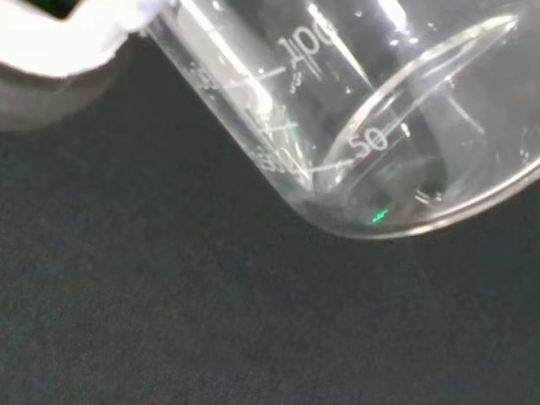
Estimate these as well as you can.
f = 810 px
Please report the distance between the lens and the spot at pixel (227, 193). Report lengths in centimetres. 27.2
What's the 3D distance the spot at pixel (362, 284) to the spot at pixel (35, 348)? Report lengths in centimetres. 11.3
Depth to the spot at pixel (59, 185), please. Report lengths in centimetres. 25.9
